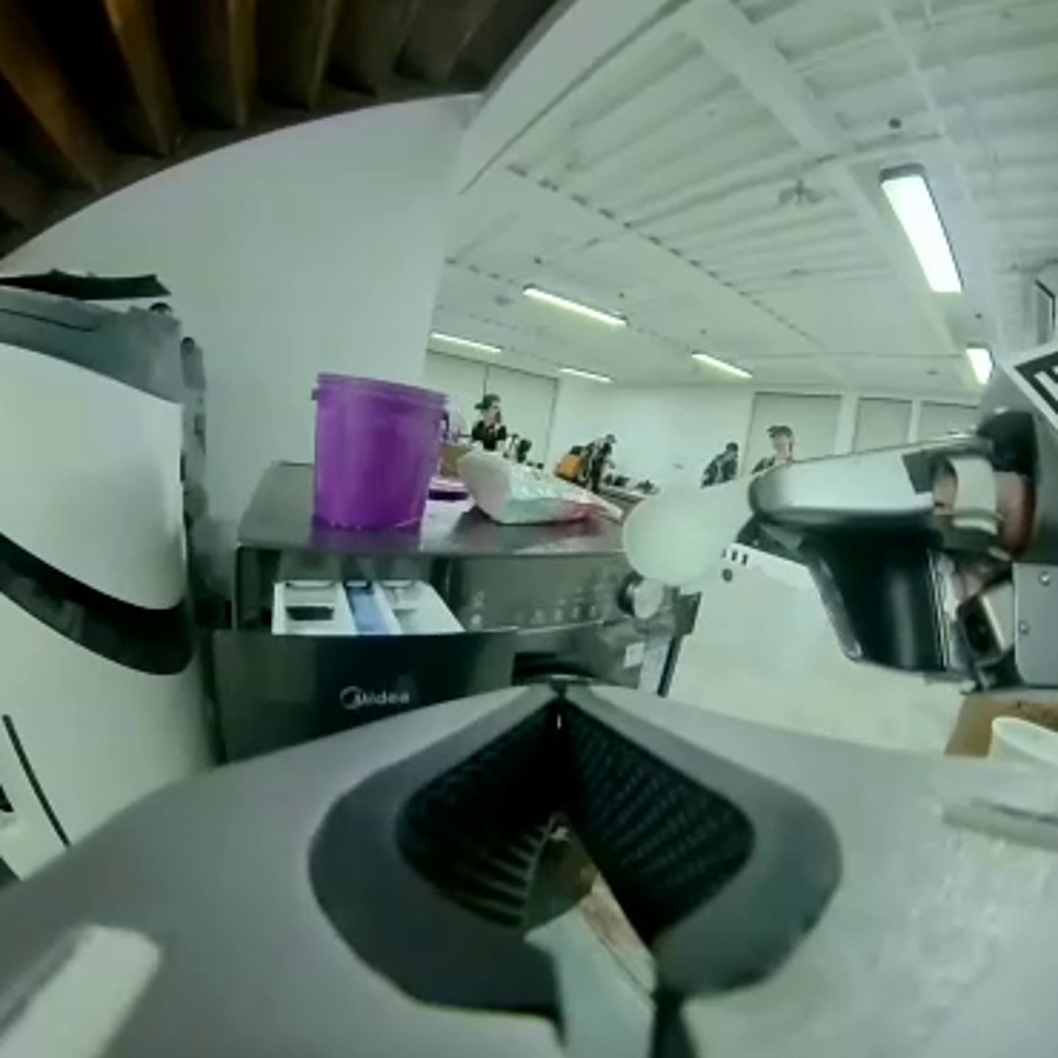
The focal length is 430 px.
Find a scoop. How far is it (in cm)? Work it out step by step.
Location: (681, 539)
Edge pixels: (625, 546), (738, 531)
Size in the image = √((738 - 625)² + (546 - 531)²) = 114 px
True size ≈ 5.2 cm
Depth = focal length · true size / size in the image = 430 · 5.2 / 114 = 19.6 cm
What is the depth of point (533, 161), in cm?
226.4
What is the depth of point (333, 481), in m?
0.46
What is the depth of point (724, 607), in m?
3.18
